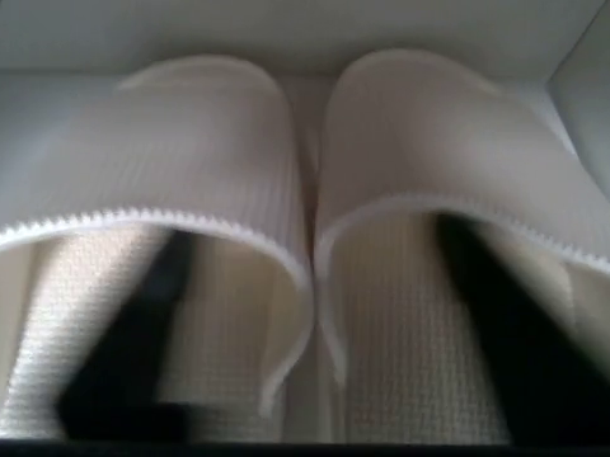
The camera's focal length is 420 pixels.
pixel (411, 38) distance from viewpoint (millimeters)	173
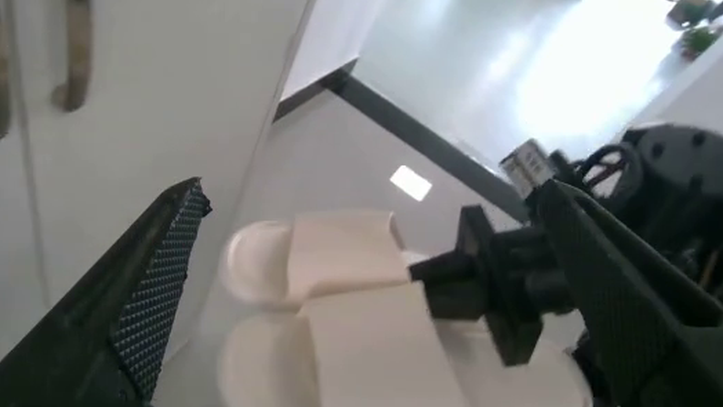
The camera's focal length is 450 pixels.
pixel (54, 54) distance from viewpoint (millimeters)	245
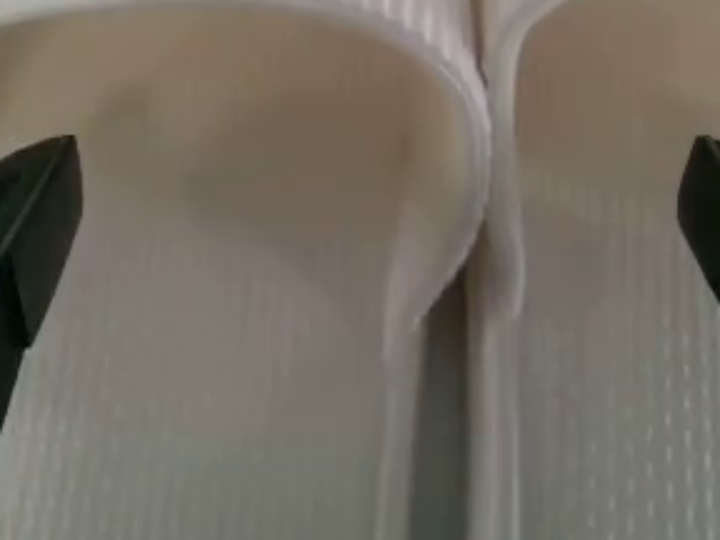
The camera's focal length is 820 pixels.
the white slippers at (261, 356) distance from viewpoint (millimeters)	158
